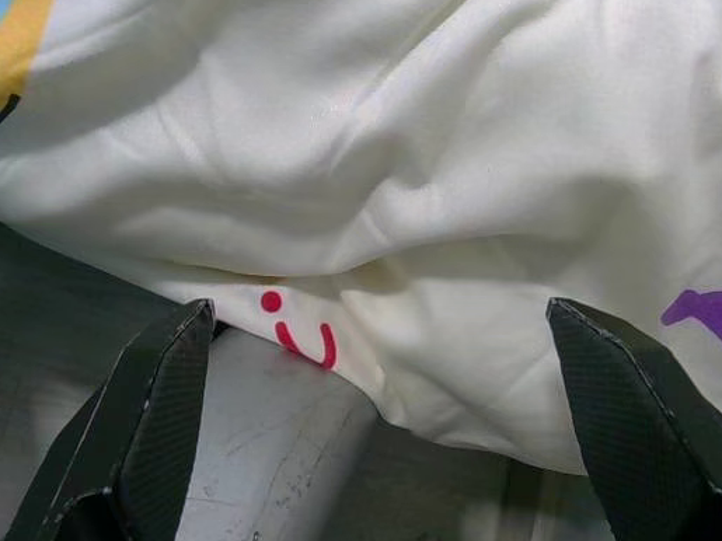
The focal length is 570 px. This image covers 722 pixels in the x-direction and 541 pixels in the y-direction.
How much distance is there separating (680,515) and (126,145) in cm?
14.5

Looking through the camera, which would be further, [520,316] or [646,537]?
[520,316]

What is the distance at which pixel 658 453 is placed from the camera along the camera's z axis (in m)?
0.080

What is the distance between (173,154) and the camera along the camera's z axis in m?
0.152

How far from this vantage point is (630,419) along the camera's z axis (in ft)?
0.284

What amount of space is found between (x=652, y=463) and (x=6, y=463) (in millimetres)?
622

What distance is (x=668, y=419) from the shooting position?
78 mm

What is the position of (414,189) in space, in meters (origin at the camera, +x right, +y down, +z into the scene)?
(0.014, -0.021, 0.151)

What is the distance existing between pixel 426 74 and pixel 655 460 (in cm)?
9.1

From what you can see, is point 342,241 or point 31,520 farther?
point 342,241

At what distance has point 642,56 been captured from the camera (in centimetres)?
12.9

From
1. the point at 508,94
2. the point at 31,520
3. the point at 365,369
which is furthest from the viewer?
the point at 365,369

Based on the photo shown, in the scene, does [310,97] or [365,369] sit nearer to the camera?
[310,97]

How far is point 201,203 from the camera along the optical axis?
164mm

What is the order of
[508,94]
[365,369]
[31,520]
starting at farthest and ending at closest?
[365,369], [508,94], [31,520]

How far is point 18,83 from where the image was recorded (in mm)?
135

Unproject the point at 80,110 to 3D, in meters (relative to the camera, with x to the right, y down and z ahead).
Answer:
(-0.075, -0.043, 0.146)

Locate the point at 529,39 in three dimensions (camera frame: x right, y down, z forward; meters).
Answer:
(0.038, -0.052, 0.128)

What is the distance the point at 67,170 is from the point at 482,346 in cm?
13.3

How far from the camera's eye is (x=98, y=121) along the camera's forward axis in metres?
0.151

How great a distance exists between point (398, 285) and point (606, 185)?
7.8cm

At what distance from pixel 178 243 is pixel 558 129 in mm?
118

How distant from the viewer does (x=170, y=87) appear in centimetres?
14.9
